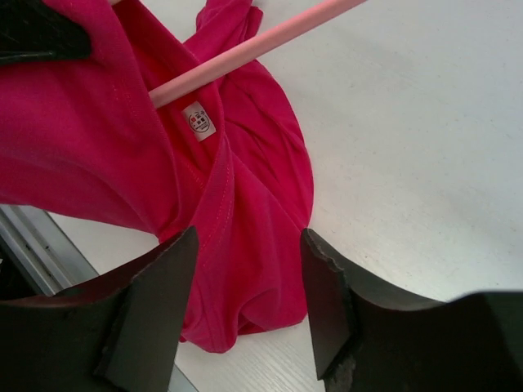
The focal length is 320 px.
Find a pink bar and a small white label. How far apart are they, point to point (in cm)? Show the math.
Pink bar: at (227, 65), depth ≈ 19.1 cm
Small white label: at (197, 118), depth ≈ 20.5 cm
Offset in the image plane ≈ 3.5 cm
Depth offset = 20.5 - 19.1 = 1.4 cm
Distance = √(offset in the image plane² + depth offset²) = √(3.5² + 1.4²) = 3.8 cm
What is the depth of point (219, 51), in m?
0.38
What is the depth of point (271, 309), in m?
0.27
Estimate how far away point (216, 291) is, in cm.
24.1
